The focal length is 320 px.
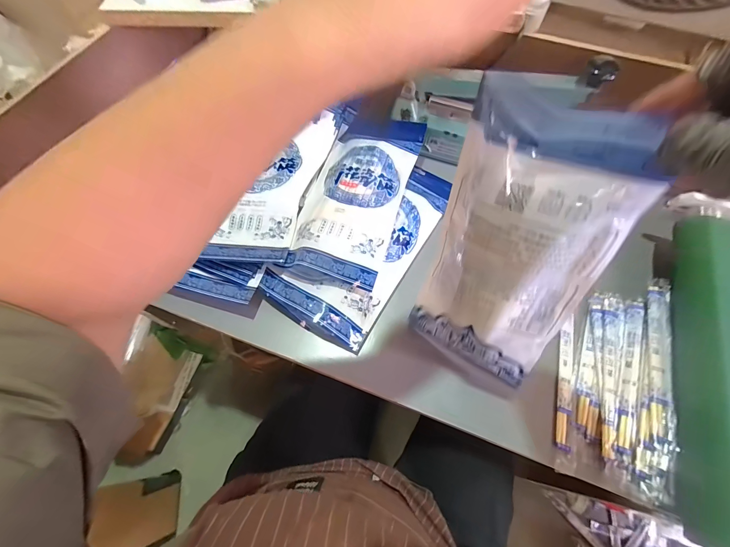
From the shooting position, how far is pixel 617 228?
8.59 inches

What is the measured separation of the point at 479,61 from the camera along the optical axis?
466mm

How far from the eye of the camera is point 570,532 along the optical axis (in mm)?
797

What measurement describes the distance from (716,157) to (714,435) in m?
0.361

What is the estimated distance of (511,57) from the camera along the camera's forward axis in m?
0.455

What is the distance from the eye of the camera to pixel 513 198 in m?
0.220

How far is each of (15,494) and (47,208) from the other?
0.394ft

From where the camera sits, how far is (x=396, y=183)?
19.57 inches

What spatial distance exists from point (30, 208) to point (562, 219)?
28.3 centimetres

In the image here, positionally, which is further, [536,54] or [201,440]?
[201,440]

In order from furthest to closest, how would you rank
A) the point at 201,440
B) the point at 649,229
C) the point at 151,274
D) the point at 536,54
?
the point at 201,440
the point at 649,229
the point at 536,54
the point at 151,274

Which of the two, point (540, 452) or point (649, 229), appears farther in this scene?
point (649, 229)

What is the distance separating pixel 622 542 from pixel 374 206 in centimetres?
102.5

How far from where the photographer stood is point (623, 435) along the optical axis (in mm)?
370

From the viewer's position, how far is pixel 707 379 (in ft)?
1.171

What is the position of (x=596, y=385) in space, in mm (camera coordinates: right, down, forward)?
(291, 142, 407)

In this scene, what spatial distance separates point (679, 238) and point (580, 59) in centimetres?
27.2

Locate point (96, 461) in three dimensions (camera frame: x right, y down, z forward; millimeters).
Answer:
(-160, 112, 193)

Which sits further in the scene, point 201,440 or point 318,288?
point 201,440

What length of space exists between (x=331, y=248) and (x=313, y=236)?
0.030 m

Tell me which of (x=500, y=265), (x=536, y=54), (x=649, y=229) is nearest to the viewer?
(x=500, y=265)

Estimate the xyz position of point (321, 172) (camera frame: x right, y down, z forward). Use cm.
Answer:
(-7.0, -16.2, 52.1)

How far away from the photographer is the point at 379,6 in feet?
0.389
